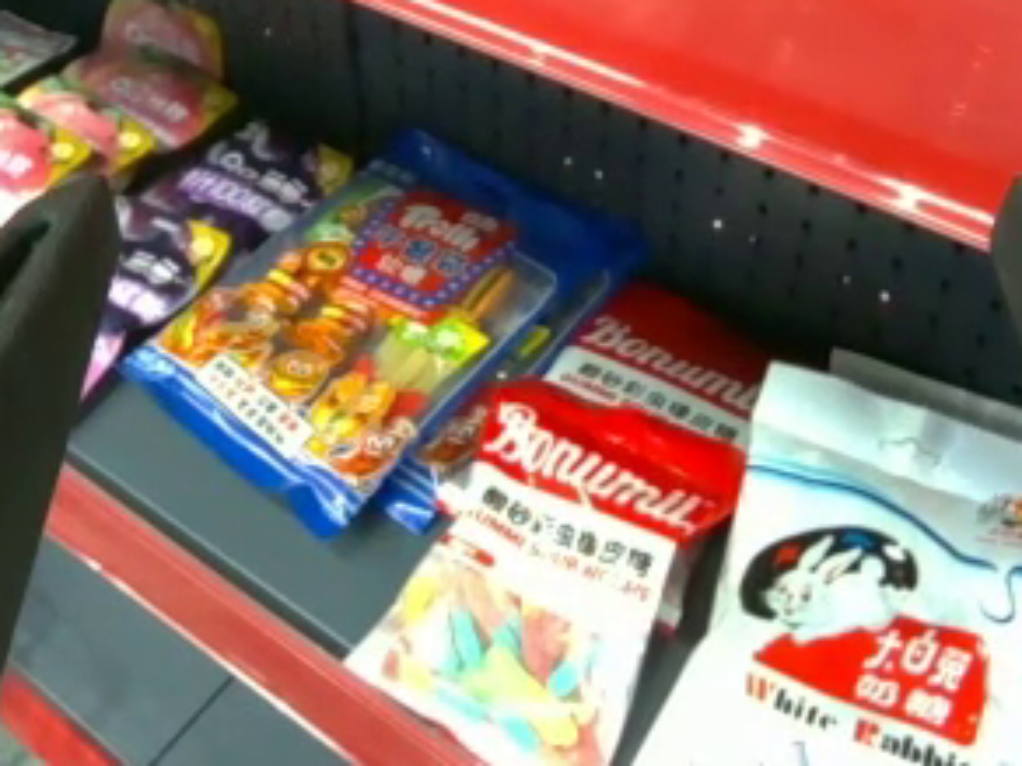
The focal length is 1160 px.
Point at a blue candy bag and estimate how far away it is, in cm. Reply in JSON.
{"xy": [358, 309], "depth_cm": 62.7}
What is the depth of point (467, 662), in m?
0.505
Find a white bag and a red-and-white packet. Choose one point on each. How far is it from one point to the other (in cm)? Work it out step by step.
White bag: at (887, 641), depth ≈ 47.4 cm
Red-and-white packet: at (572, 501), depth ≈ 51.9 cm
Gap across the image ≈ 13.4 cm
Depth gap = 51.9 - 47.4 = 4.5 cm
Total distance = √(gap across the image² + depth gap²) = √(13.4² + 4.5²) = 14.1 cm
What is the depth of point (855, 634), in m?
0.476
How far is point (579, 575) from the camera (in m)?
0.504
